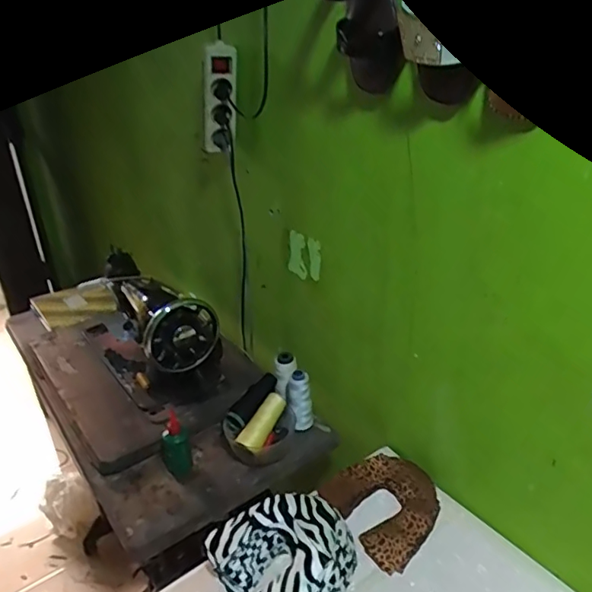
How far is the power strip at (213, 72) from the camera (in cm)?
91.7
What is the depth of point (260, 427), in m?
0.90
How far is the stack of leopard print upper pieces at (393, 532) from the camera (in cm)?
81.0
